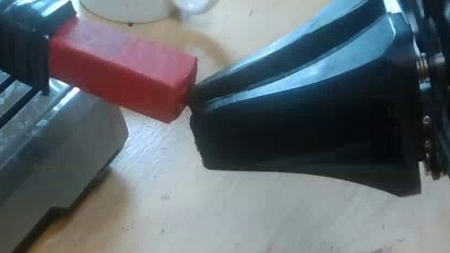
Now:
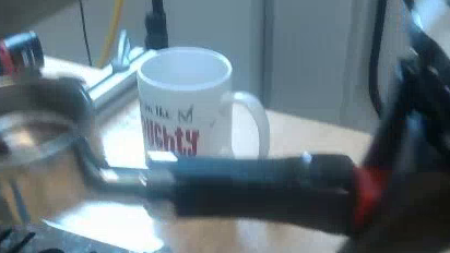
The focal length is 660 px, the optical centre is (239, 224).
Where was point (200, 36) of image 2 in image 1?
out of view
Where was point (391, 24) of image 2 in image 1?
out of view
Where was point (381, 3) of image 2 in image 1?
out of view
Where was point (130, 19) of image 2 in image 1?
out of view
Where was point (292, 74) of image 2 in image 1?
out of view
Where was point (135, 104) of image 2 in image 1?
out of view
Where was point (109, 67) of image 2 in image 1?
out of view
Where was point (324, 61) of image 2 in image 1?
out of view
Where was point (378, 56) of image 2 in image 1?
out of view
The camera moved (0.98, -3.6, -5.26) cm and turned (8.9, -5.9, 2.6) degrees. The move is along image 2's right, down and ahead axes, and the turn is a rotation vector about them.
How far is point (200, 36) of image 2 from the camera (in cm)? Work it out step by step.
Same point in image 1: out of view, so can't triangulate
Depth by eye ≈ 136.5 cm
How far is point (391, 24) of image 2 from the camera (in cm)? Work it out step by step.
Same point in image 1: out of view, so can't triangulate
Depth by eye ≈ 137.4 cm
